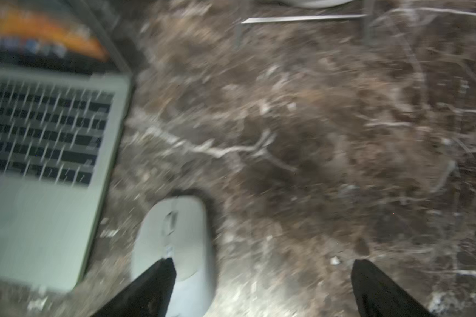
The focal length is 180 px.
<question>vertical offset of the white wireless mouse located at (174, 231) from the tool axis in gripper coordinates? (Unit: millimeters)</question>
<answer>36 mm down</answer>
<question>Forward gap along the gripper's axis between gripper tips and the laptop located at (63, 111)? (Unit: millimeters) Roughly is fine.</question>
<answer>~144 mm</answer>
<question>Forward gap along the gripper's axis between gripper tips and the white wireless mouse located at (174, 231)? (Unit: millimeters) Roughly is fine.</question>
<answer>~57 mm</answer>
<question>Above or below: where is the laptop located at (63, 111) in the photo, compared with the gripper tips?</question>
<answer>above</answer>
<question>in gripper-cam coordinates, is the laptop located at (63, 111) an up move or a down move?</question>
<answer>up</answer>
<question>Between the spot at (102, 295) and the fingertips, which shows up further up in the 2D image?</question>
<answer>the fingertips</answer>
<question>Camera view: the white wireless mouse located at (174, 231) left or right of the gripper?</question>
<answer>left</answer>
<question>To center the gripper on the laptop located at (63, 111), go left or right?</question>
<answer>left</answer>
